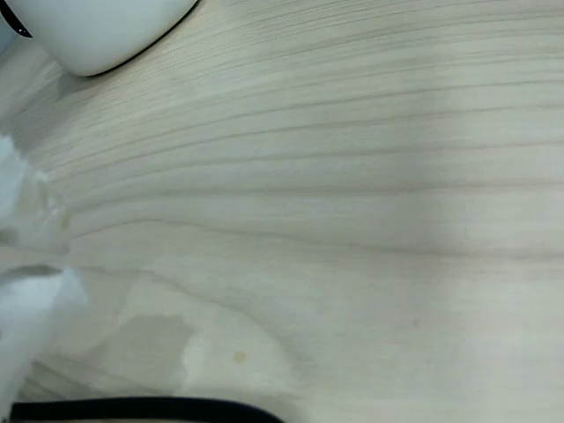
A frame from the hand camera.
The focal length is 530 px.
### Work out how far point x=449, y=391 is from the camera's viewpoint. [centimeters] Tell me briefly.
Looks like 6.5 centimeters.

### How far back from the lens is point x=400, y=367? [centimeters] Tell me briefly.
Roughly 7.1 centimeters.

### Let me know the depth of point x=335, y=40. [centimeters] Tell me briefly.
Approximately 13.1 centimeters.

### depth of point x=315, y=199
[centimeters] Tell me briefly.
About 9.9 centimeters from the camera.

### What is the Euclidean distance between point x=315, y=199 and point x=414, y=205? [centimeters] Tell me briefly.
Best guess: 2.0 centimeters.

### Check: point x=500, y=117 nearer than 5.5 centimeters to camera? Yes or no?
no

